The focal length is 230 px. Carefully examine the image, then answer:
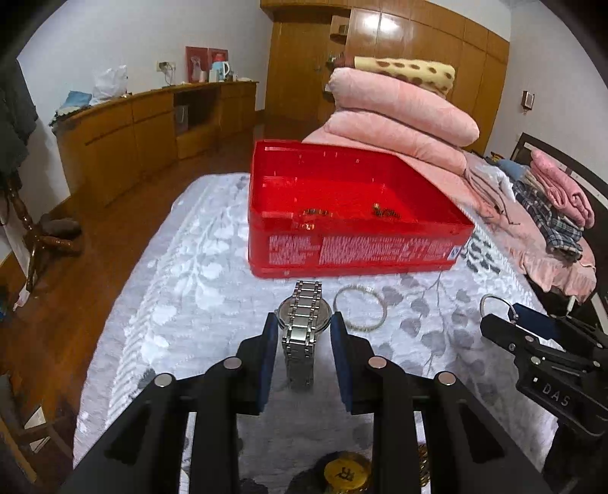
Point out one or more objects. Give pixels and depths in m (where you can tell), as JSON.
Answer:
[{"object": "steel watch", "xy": [303, 323], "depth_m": 0.115}, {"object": "red tin", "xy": [353, 213]}]

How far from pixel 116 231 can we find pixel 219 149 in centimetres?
121.1

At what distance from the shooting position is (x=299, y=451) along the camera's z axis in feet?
0.35

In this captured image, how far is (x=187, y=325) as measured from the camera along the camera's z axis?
6.44 inches

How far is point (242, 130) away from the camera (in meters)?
2.27

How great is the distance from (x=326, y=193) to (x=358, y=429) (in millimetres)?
319

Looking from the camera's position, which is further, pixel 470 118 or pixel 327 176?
pixel 470 118

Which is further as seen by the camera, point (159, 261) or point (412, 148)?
point (412, 148)

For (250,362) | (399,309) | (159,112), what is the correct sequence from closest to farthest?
1. (250,362)
2. (399,309)
3. (159,112)

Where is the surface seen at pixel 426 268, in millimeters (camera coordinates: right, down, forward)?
(139, 11, 240)

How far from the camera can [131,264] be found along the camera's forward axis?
812mm

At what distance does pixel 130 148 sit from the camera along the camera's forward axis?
3.323 feet

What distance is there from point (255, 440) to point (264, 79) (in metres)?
4.18

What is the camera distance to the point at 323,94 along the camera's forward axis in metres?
2.94

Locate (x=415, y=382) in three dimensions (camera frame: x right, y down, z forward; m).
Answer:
(0.039, 0.044, 0.068)

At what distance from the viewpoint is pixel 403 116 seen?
72.0 centimetres

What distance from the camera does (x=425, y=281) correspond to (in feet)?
0.77

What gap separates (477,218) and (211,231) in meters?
0.50
